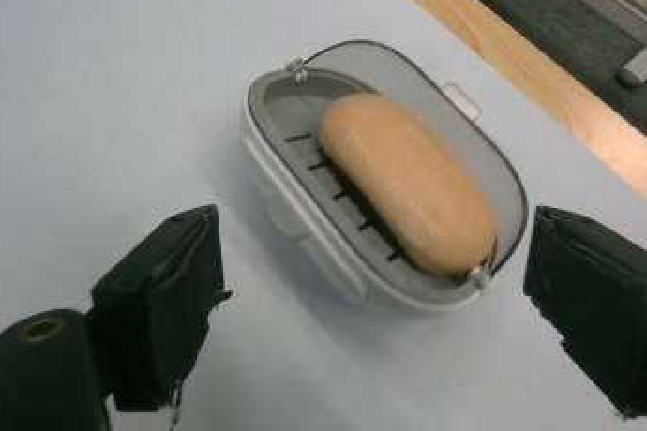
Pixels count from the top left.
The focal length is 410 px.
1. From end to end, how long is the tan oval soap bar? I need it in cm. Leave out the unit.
8.6
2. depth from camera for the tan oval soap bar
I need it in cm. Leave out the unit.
15.4
